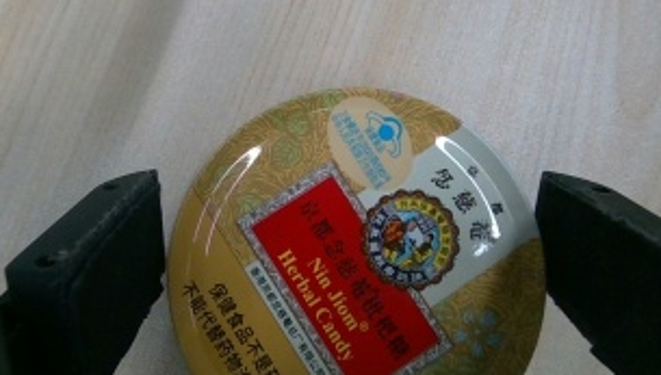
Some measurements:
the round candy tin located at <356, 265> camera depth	8.8 centimeters
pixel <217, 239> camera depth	8.7 centimeters
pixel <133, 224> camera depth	7.8 centimeters
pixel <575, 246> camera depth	8.3 centimeters
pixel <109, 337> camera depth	7.1 centimeters
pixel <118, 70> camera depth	11.1 centimeters
